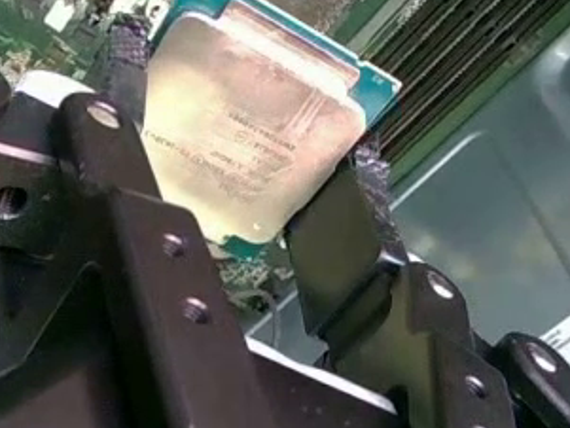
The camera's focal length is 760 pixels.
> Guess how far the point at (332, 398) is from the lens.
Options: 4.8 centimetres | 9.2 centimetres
9.2 centimetres
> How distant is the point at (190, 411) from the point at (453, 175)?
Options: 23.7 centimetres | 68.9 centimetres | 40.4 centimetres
23.7 centimetres
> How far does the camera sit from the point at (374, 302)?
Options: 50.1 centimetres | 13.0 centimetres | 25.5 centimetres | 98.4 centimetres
13.0 centimetres
